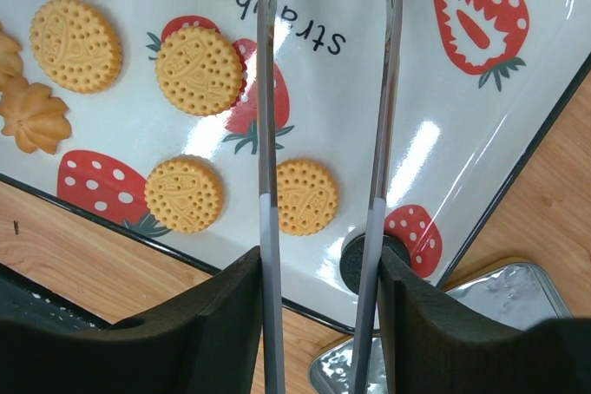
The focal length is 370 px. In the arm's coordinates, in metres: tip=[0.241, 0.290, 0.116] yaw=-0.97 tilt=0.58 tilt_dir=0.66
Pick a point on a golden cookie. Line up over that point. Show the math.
Golden cookie: pixel (198, 61)
Going straight down, the gripper lands at: (332, 200)
Error right in the image ≈ -0.074 m
Error up in the image ≈ 0.080 m
Image right, in the arm's axes = (cos(yaw), sin(yaw)) = (cos(-0.97), sin(-0.97)) = (0.565, -0.825)
Image up, in the arm's axes = (-sin(yaw), cos(yaw)) = (0.825, 0.565)
Move = error right * image right + error up * image up = -0.074 * (0.565, -0.825) + 0.080 * (0.825, 0.565) = (0.024, 0.106) m
Target = tip + move = (0.241, 0.290) + (0.024, 0.106) = (0.265, 0.396) m
Distance to move = sqrt(0.024^2 + 0.106^2) = 0.109 m
Lined up to begin with (within 0.02 m)? 0.109 >= 0.02, so no
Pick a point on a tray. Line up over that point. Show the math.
Tray: pixel (489, 82)
Going straight down, the gripper lands at: (332, 200)
Error right in the image ≈ 0.090 m
Error up in the image ≈ 0.069 m
Image right, in the arm's axes = (cos(yaw), sin(yaw)) = (cos(-0.97), sin(-0.97)) = (0.565, -0.825)
Image up, in the arm's axes = (-sin(yaw), cos(yaw)) = (0.825, 0.565)
Move = error right * image right + error up * image up = 0.090 * (0.565, -0.825) + 0.069 * (0.825, 0.565) = (0.108, -0.035) m
Target = tip + move = (0.241, 0.290) + (0.108, -0.035) = (0.349, 0.255) m
Distance to move = sqrt(0.108^2 + (-0.035)^2) = 0.114 m
Lined up to begin with (within 0.02 m)? 0.114 >= 0.02, so no
